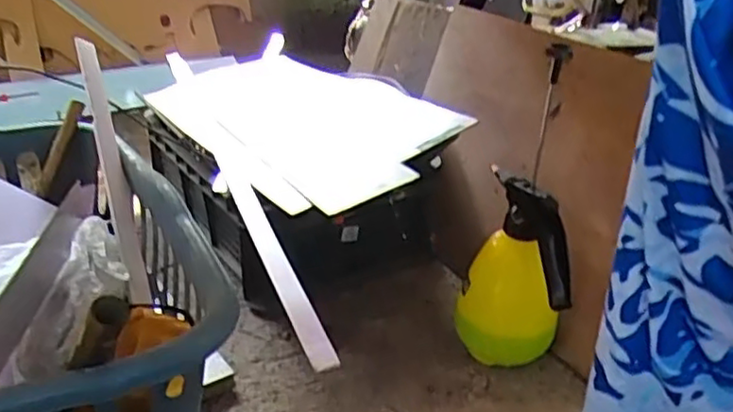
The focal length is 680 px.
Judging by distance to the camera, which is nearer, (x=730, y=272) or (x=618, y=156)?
(x=730, y=272)

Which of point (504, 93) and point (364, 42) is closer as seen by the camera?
point (504, 93)

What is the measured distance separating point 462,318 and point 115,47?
6.562ft

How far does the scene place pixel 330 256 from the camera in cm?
116.9

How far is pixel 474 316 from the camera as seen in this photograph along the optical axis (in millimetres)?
940

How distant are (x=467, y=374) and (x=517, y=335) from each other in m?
0.096

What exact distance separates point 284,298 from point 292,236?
340mm

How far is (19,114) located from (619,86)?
195.3 cm

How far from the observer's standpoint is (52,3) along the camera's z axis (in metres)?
2.404

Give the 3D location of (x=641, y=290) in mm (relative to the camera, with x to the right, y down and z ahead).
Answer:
(146, 45, 364)

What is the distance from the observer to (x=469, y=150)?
1154mm

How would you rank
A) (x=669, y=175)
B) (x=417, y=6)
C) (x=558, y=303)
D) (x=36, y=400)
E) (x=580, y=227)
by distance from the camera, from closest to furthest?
1. (x=669, y=175)
2. (x=36, y=400)
3. (x=558, y=303)
4. (x=580, y=227)
5. (x=417, y=6)

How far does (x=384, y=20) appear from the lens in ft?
5.139

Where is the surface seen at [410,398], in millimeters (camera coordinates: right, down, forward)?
(59, 258, 920)

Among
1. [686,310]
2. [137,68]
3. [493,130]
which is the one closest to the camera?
[686,310]

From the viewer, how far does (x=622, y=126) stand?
1.029 m

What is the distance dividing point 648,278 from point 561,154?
69.3 centimetres

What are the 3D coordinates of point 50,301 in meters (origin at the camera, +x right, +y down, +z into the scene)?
(-0.353, 0.107, 0.766)

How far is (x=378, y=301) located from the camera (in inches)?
45.33

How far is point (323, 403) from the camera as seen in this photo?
0.904 meters

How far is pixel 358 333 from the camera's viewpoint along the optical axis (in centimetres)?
106.5

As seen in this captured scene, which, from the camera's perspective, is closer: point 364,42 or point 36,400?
point 36,400

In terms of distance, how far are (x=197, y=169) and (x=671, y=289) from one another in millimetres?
960
